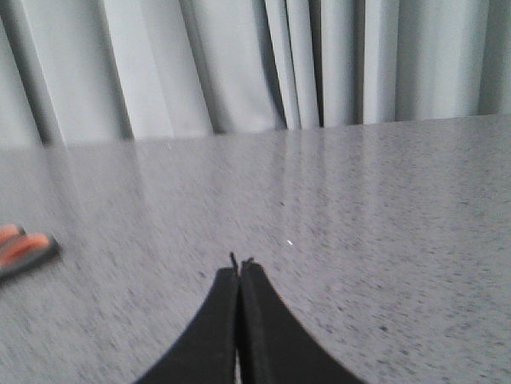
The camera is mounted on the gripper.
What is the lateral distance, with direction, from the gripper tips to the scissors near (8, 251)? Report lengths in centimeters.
Left 18.9 centimeters.
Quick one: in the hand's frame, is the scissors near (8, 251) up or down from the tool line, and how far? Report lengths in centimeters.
Down 10.3 centimeters.
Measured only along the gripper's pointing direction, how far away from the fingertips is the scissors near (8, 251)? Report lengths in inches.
8.2 inches.
